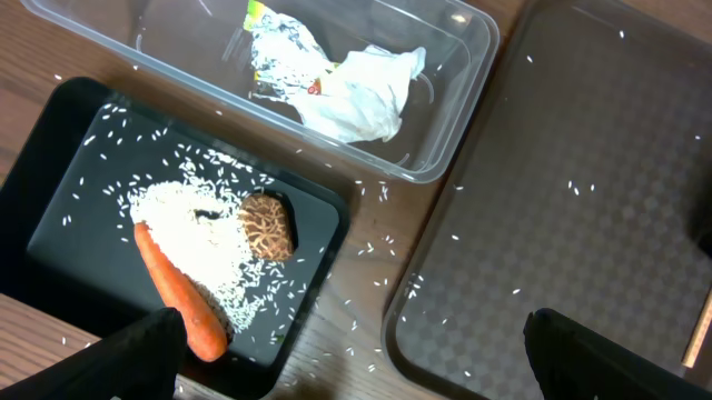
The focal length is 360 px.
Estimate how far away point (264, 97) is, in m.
0.33
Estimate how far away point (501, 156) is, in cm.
34.6
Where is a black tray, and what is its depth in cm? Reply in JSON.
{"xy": [75, 273], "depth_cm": 33.0}
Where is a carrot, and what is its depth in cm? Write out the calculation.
Location: (179, 293)
Endpoints: (139, 224), (218, 357)
Size in the image = √((218 - 139)² + (357 - 224)²) = 155 px
Real size ≈ 14.1 cm
Depth = focal length × real size / size in the image = 360 × 14.1 / 155 = 32.7 cm
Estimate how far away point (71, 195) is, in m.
0.33
